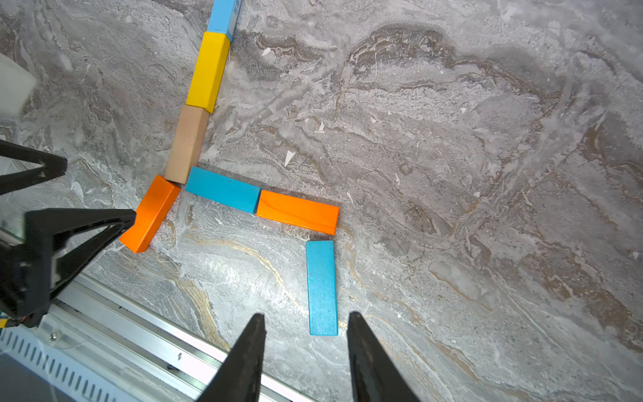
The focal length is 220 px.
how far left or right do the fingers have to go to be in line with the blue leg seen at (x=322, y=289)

Right 1.3 centimeters

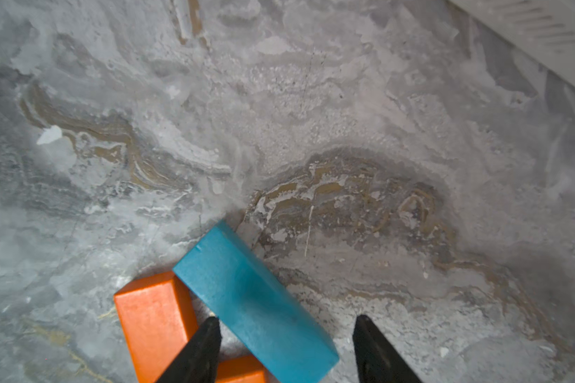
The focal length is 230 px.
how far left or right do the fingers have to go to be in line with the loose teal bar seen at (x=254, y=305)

Left 1.8 centimeters

